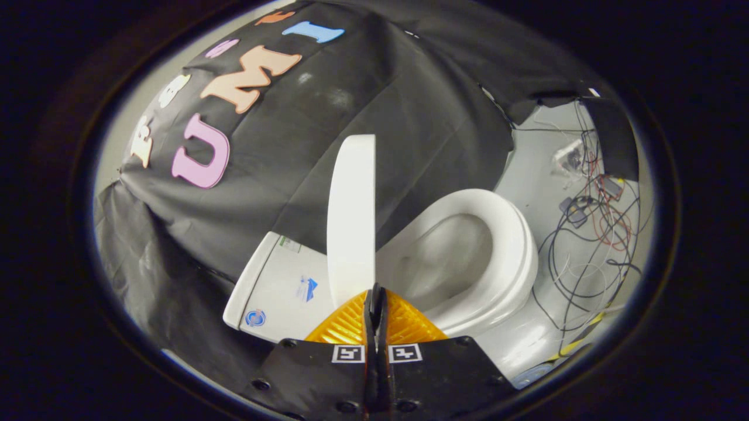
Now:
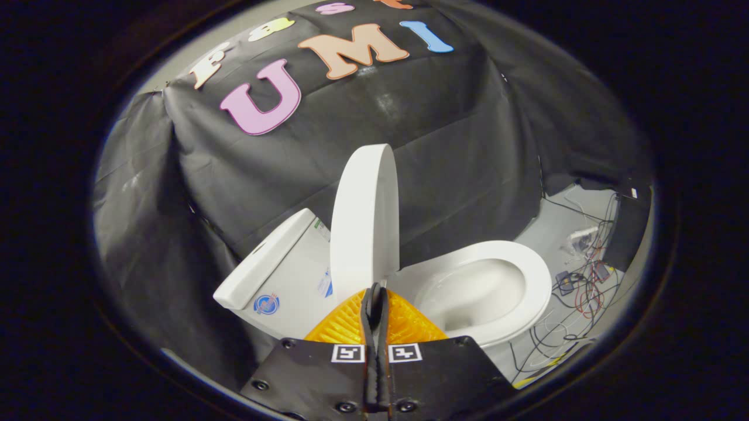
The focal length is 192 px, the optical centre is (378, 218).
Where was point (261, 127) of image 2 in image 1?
[212, 178]
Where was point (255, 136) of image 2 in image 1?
[212, 188]
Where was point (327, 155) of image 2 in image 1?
[276, 176]
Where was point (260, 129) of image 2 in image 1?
[213, 180]
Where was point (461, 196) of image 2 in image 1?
[419, 161]
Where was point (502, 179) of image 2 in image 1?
[456, 129]
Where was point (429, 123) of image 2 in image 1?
[349, 107]
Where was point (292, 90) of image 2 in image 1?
[218, 137]
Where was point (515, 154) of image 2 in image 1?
[457, 99]
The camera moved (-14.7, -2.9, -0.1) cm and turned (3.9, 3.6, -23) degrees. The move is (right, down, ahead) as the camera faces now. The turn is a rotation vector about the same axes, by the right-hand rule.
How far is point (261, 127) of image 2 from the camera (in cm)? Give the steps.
Same point in image 1: (212, 178)
Lens distortion: too large to triangulate
Depth ~ 49.3 cm
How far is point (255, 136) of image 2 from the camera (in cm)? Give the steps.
Same point in image 1: (212, 188)
Lens distortion: too large to triangulate
Depth ~ 50.2 cm
